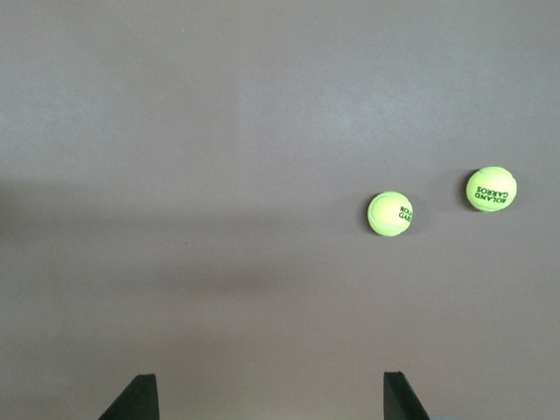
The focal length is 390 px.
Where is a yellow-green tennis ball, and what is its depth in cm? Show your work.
Position in the image: (389, 212)
Opposite edges: (367, 213), (412, 213)
Size in pixels = 412 - 367 = 45 px
True size ≈ 6.6 cm
Depth = focal length × true size / size in pixels = 390 × 6.6 / 45 = 57.2 cm
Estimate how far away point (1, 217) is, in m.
0.65
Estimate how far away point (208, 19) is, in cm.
57.4
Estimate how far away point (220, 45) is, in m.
0.58
